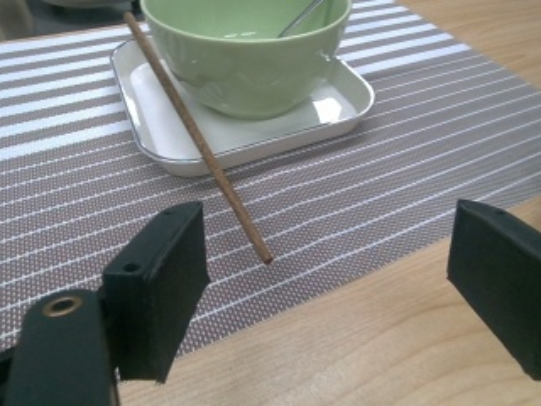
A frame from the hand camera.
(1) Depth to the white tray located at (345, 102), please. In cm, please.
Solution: Maybe 25.7 cm.
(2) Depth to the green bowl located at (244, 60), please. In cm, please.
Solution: Maybe 18.6 cm.
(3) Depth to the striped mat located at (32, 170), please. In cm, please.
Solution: Maybe 21.6 cm.
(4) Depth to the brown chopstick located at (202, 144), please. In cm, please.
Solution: Maybe 19.4 cm.
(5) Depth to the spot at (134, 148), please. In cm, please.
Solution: Maybe 22.9 cm.
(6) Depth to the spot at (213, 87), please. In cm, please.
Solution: Maybe 21.0 cm.
